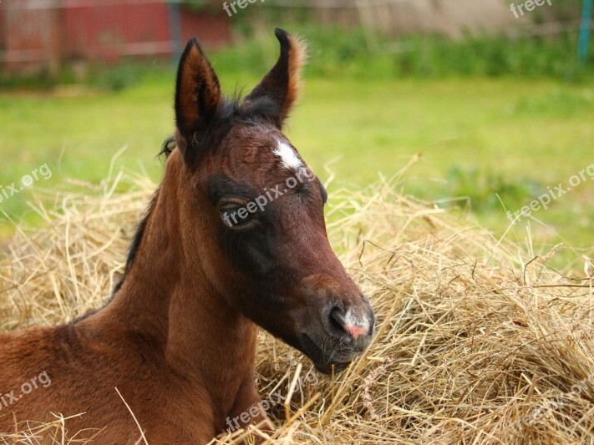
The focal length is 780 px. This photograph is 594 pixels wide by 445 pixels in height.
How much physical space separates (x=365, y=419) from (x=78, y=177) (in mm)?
6605

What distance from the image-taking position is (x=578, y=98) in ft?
46.1

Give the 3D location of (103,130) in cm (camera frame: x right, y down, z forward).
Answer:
(-333, -158, 1342)

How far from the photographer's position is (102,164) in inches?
409

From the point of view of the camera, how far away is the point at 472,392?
135 inches

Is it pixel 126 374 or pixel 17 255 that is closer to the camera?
pixel 126 374

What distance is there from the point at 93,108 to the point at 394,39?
7090mm

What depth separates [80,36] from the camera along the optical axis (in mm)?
18845

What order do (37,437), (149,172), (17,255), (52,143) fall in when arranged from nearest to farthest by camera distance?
1. (37,437)
2. (17,255)
3. (149,172)
4. (52,143)

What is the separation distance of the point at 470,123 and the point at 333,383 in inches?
411

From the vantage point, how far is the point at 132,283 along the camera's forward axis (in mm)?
3437

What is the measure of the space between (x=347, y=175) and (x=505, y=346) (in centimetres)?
614

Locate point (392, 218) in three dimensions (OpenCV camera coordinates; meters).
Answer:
(0.63, -0.03, 5.19)

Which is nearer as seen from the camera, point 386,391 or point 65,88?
point 386,391

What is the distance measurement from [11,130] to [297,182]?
11.6 metres

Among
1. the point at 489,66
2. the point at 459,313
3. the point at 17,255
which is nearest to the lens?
the point at 459,313

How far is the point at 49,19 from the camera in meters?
18.5

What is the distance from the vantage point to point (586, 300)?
3.80 meters

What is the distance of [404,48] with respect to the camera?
17530 millimetres

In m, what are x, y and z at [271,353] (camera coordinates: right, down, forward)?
(-0.14, 0.70, 4.17)

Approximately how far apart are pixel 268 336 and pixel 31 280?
1.67 metres

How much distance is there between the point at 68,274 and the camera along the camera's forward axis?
16.4ft

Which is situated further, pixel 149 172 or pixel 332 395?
pixel 149 172
